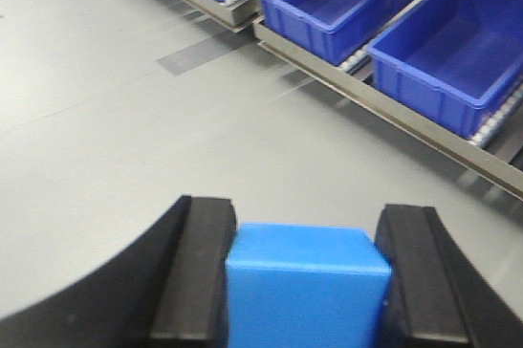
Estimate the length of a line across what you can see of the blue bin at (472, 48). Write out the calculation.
True size ≈ 34.7 cm
Edge pixels: (423, 1), (514, 88)
Size in the image = √((514 - 423)² + (88 - 1)²) = 126 px
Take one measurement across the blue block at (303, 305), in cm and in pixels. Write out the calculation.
True size ≈ 3.2 cm
Edge pixels: (229, 302), (380, 309)
Size in the image = √((380 - 229)² + (309 - 302)²) = 151 px
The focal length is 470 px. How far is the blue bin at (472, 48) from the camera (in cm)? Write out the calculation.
Depth = focal length · true size / size in the image = 470 · 34.7 / 126 = 129.4 cm
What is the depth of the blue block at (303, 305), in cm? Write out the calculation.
Depth = focal length · true size / size in the image = 470 · 3.2 / 151 = 10.0 cm
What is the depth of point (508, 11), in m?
1.40
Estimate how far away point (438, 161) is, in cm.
144.8
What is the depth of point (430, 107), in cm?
123.8
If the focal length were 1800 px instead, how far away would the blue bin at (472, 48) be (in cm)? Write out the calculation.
Depth = focal length · true size / size in the image = 1800 · 34.7 / 126 = 495.7 cm
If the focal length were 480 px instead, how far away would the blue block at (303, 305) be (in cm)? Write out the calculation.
Depth = focal length · true size / size in the image = 480 · 3.2 / 151 = 10.2 cm
